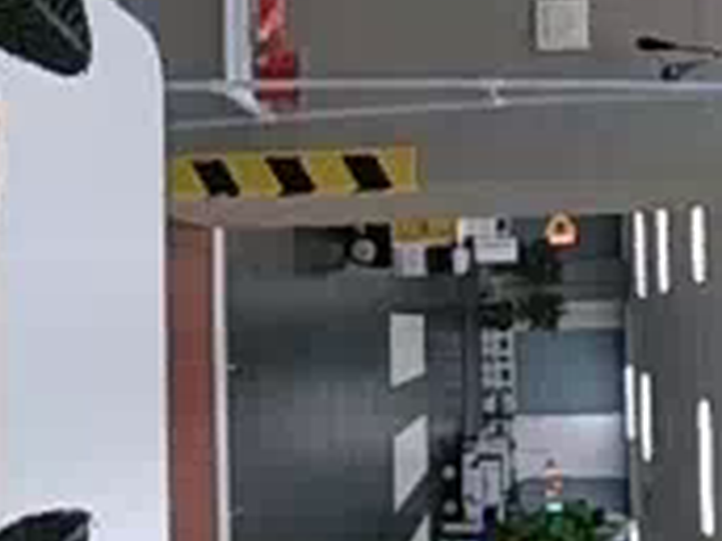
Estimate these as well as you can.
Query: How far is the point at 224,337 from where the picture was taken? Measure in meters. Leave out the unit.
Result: 3.28
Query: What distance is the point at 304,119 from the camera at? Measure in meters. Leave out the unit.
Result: 2.16
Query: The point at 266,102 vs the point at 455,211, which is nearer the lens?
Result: point at 266,102
